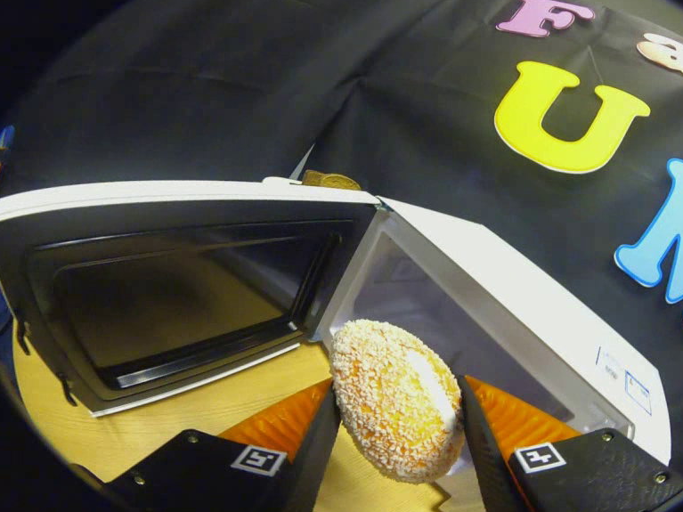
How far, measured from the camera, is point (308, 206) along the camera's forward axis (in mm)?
220

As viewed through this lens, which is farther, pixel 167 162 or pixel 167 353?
pixel 167 162

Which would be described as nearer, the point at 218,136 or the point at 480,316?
the point at 480,316

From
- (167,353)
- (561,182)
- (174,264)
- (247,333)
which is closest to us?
(174,264)

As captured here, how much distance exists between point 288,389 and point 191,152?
1007 millimetres

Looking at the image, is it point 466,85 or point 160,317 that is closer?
point 160,317

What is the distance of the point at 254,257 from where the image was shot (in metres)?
0.223

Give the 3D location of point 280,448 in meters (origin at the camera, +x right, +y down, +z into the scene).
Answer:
(-0.024, 0.071, 0.074)

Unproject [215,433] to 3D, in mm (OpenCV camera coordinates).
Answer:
(-132, 185, 204)

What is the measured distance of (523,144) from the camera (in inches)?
19.51

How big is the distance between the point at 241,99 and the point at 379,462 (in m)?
1.161

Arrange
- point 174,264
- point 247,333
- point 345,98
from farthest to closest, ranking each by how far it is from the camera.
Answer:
point 345,98 > point 247,333 > point 174,264

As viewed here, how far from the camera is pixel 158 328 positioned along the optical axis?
18.8 centimetres

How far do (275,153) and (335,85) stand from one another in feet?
1.075

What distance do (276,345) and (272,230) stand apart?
0.171 meters

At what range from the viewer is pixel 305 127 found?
85.3 centimetres

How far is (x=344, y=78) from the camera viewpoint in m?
0.761

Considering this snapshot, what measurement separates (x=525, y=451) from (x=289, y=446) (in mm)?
75

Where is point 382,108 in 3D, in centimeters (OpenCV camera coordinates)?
(9.9, -49.7, 73.7)

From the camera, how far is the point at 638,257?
309 mm

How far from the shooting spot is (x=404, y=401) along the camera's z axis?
10.1 centimetres

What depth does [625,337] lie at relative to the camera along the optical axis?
1.022 ft

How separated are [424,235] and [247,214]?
0.473 feet
